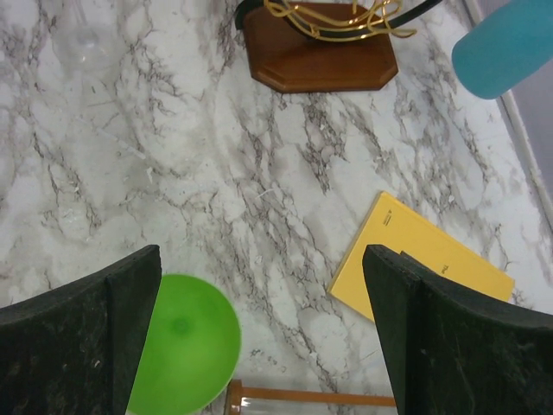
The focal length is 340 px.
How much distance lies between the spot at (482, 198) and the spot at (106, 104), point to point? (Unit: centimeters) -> 50.8 centimeters.
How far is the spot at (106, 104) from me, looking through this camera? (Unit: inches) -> 15.4 inches.
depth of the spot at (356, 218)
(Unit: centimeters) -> 42.7 centimeters.
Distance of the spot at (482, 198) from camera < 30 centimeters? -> No.
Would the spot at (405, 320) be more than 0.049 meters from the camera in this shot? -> Yes.
